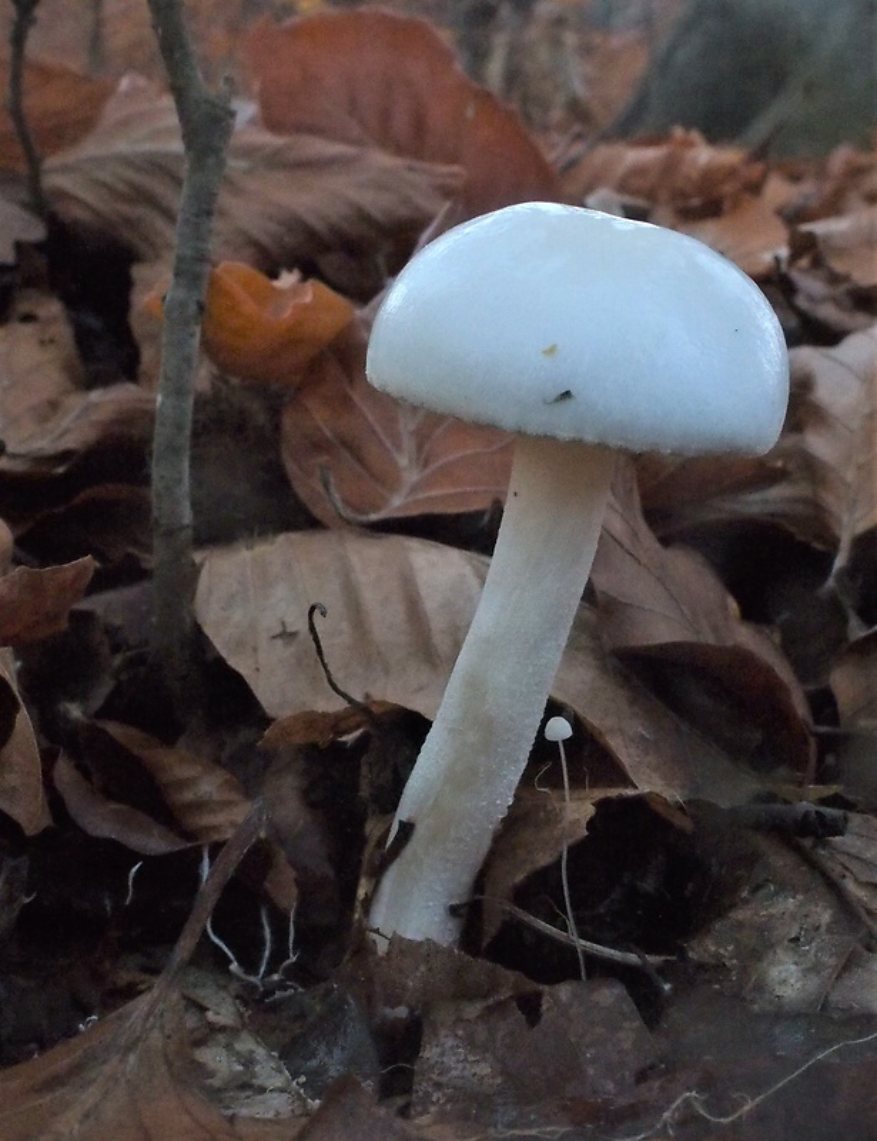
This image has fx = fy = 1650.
How far off is the dried brown leaf @ (x=253, y=196) from the white mushroom @ (x=566, y=402)? Roughly is fine. Use a full sentence.
Answer: The estimated distance from the dried brown leaf @ (x=253, y=196) to the white mushroom @ (x=566, y=402) is 133 millimeters.
Which is further into the scene, the white mushroom @ (x=566, y=402) or the mushroom base? Use a full sentence.
Answer: Checking the white mushroom @ (x=566, y=402) against the mushroom base, the farther from the camera turns out to be the mushroom base.
For the white mushroom @ (x=566, y=402), is its width over 80 millimeters? (yes/no)
Answer: No
Quick check: width of the mushroom base? Roughly is fine. Use a full sentence.
Answer: A gripper closing on the mushroom base needs an opening of about 11 millimeters.
